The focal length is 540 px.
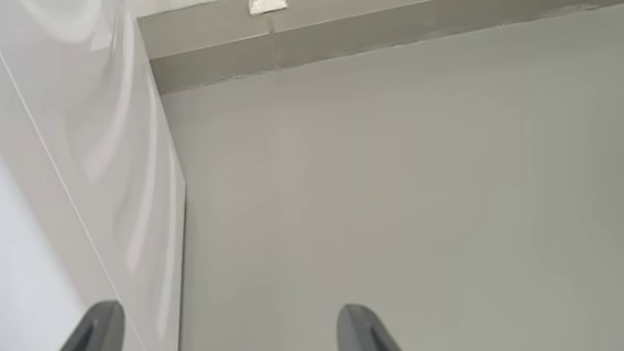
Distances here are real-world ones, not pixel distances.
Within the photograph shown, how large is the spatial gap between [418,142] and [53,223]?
0.569 meters

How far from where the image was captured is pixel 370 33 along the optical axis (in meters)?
0.999

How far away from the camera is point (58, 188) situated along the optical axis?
30.4cm

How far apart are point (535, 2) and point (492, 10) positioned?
2.71 inches

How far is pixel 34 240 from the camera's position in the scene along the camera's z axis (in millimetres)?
276

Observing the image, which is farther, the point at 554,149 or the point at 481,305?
the point at 554,149

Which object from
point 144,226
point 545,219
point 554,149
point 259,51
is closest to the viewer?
point 144,226

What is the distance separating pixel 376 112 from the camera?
0.854 metres

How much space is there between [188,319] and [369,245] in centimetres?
21.7

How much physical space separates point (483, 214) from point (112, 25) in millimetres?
443

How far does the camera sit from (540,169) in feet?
2.315

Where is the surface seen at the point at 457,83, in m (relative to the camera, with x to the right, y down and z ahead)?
(0.211, -0.136, 0.891)

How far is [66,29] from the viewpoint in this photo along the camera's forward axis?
366mm

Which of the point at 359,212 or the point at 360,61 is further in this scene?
the point at 360,61

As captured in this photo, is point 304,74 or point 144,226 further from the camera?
point 304,74

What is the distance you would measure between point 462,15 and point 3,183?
0.893m

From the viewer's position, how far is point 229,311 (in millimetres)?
573

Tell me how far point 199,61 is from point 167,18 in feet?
0.620

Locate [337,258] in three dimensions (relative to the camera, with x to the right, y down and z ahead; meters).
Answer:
(0.027, 0.093, 0.623)

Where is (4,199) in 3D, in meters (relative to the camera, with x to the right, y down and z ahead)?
(-0.155, 0.011, 0.258)

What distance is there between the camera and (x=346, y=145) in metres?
0.796

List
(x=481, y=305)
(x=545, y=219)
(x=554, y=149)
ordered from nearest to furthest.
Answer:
(x=481, y=305), (x=545, y=219), (x=554, y=149)

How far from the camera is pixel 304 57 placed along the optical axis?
99.8cm
